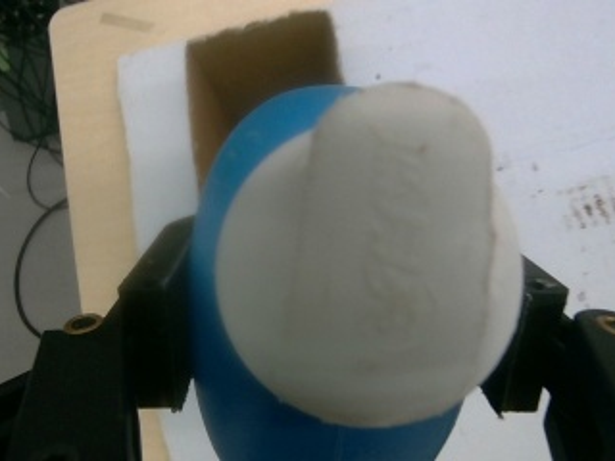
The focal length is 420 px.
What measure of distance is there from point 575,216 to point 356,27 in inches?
10.97

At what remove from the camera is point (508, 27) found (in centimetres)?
42.1

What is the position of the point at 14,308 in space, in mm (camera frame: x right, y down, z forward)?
(-827, 220, 1117)

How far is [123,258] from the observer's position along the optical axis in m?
0.438

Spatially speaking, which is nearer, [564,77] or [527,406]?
[527,406]

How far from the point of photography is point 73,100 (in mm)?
460

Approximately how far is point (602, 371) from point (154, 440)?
0.436 metres

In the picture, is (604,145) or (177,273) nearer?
(177,273)

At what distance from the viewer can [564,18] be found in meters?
0.418

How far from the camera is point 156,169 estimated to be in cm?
43.5

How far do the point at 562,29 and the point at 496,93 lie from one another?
0.088m

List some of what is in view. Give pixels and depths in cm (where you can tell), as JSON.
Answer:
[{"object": "bottle", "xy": [258, 317]}, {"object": "white cap", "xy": [373, 260], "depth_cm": 5.8}]

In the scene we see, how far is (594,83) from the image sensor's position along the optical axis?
410 mm

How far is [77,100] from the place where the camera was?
0.459m

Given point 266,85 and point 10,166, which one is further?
point 10,166

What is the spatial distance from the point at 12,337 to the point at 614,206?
135.3 centimetres

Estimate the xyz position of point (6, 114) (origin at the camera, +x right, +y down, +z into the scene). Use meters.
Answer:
(-0.879, -0.340, 1.155)

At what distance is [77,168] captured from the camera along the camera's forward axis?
0.454 meters
